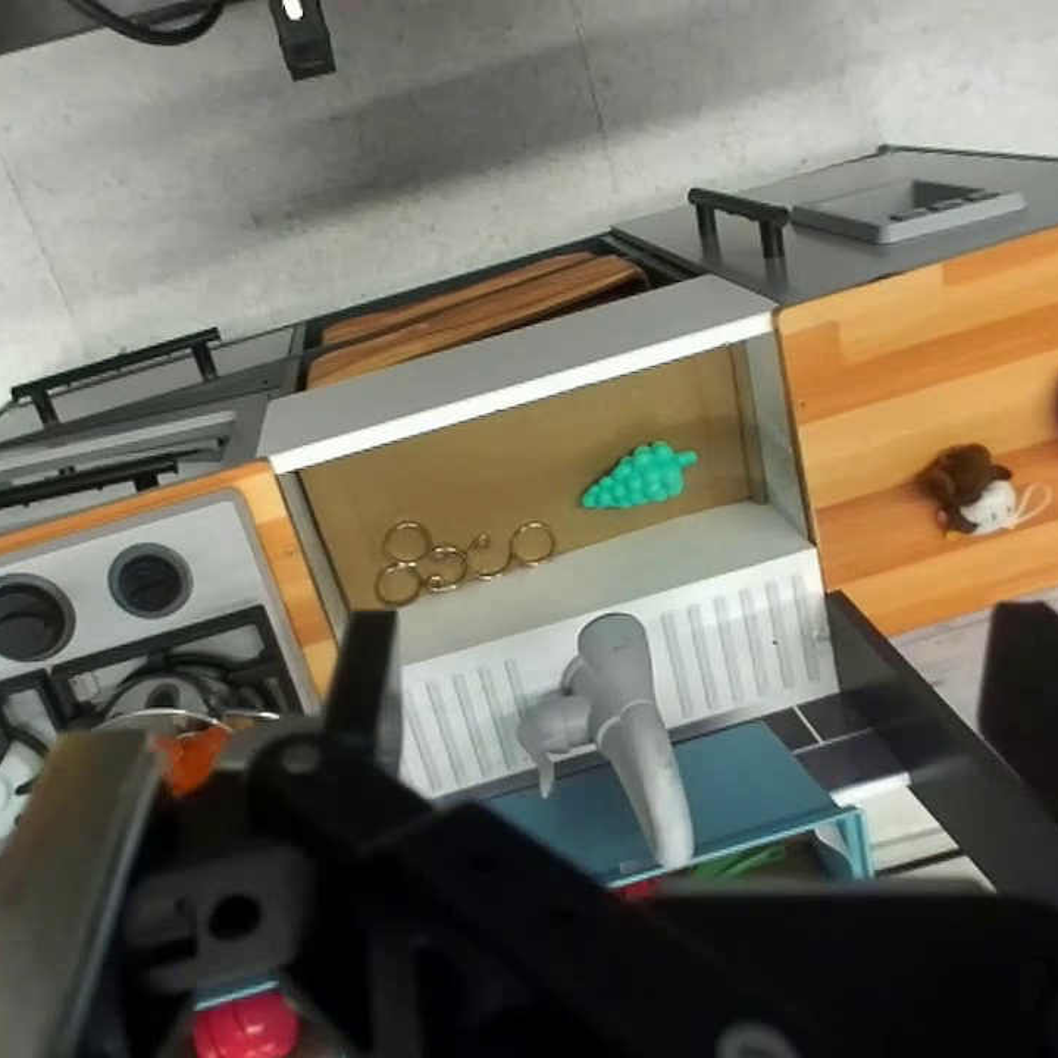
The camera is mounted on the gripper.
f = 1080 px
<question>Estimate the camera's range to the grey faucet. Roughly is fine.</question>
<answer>24 in</answer>
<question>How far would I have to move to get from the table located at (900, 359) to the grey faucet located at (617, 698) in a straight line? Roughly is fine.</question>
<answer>11 in</answer>
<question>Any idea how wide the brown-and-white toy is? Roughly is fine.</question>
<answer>2 in</answer>
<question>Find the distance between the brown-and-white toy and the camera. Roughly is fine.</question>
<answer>26 in</answer>
